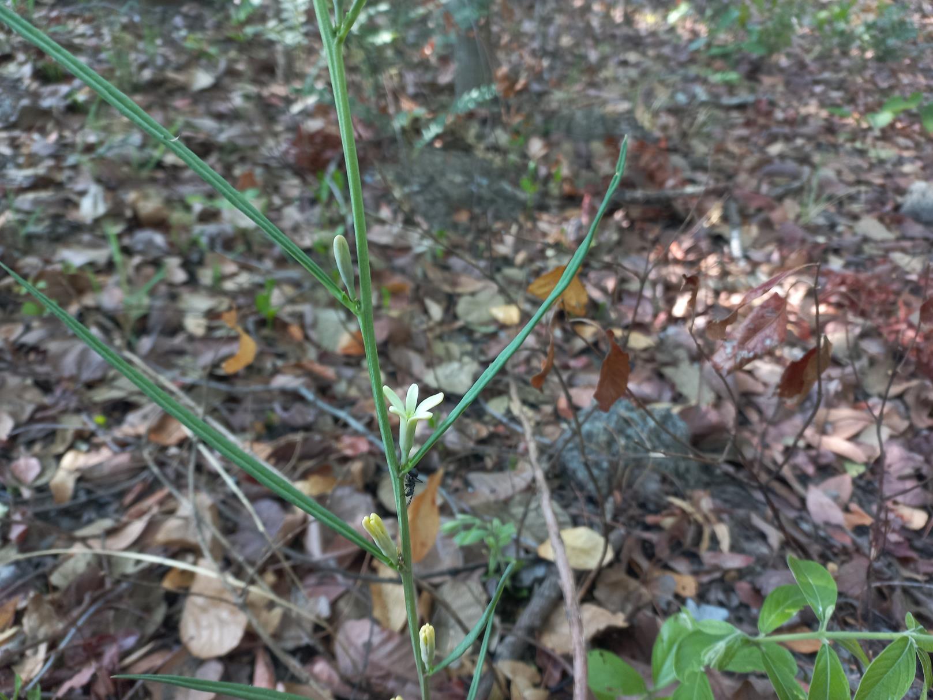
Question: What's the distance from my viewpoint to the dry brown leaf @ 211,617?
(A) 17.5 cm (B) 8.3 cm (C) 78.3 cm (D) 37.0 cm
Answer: (D)

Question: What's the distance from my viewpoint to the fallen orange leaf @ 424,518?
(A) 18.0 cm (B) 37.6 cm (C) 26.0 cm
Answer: (B)

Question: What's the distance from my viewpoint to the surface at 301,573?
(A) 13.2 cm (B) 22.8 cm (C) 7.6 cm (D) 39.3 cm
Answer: (D)

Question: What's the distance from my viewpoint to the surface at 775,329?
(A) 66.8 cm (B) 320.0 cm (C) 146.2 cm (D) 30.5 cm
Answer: (D)

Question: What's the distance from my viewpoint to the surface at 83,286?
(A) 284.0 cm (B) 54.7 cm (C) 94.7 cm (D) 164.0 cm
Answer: (B)

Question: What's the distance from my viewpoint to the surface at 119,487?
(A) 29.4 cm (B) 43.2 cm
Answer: (B)

